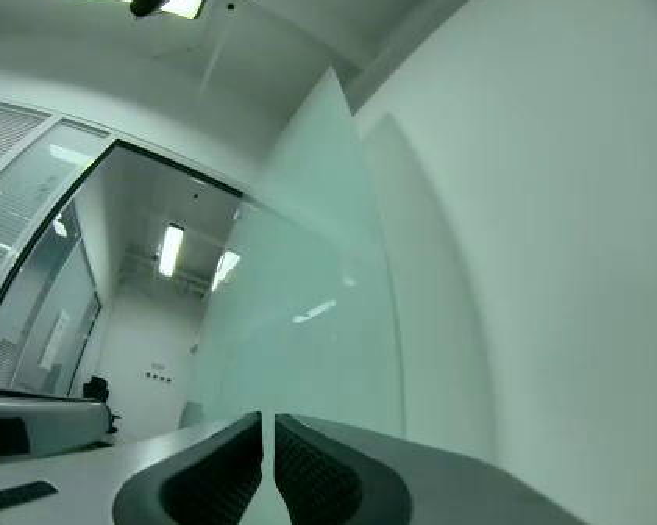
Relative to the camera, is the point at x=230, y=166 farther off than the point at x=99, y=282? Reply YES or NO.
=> NO.
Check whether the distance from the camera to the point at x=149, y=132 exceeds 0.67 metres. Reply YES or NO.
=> YES.
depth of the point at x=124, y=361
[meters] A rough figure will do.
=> About 2.7 metres.
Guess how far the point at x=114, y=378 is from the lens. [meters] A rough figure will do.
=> About 2.5 metres.
